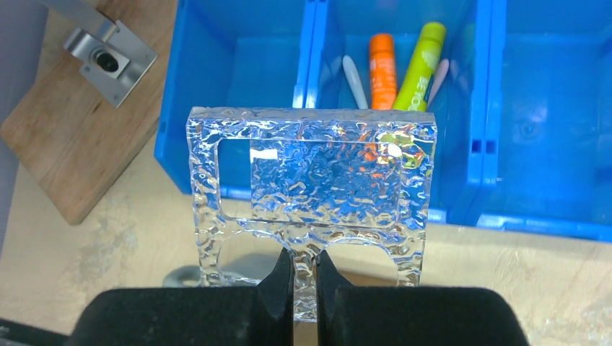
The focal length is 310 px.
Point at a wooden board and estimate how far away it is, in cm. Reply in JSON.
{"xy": [75, 138], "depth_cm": 46.4}
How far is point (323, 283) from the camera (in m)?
0.096
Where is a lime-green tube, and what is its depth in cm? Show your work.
Position in the image: (411, 100)
Edges: (409, 63), (434, 72)
Size in pixels = √((434 − 409)² + (72 − 63)²) = 27 px
True size ≈ 2.9 cm
Depth = focal length × true size / size in pixels = 310 × 2.9 / 27 = 33.3 cm
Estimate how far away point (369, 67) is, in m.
0.366
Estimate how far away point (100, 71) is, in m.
0.463
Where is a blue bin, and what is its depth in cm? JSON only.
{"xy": [547, 174], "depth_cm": 33.5}
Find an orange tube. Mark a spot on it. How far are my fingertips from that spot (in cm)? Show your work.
Where the fingertips would meet: pixel (306, 254), depth ≈ 14.6 cm
Orange tube: pixel (383, 78), depth ≈ 35.5 cm
Forward = object depth − fingertip depth = 35.5 − 14.6 = 20.9 cm
Right of the fingertips ≈ 8.4 cm
Down from the fingertips ≈ -14.7 cm
Straight-line distance = √(forward² + right² + down²) = √(20.9² + 8.4² + (-14.7)²) = 26.9 cm
